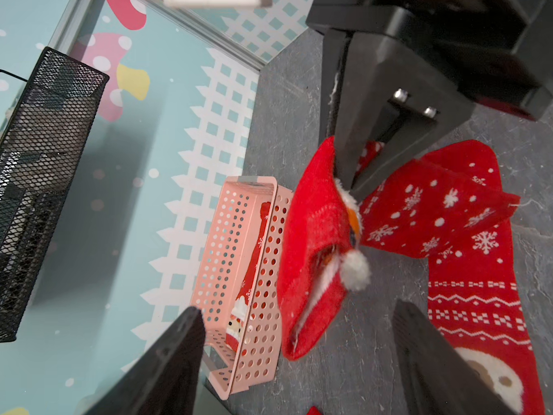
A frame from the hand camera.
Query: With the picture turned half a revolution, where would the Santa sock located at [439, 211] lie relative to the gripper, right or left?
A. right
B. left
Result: B
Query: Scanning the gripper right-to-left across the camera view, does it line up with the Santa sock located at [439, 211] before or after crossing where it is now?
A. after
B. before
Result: B
